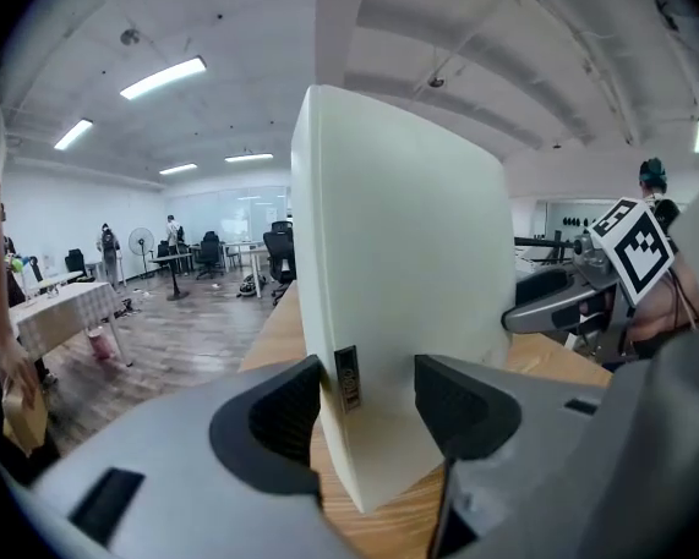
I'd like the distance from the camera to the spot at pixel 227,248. approximately 4.57 m
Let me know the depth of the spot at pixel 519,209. approximately 4.37 m
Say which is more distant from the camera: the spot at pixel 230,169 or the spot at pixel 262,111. the spot at pixel 230,169
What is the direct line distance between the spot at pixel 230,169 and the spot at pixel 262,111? approximately 2.27 m
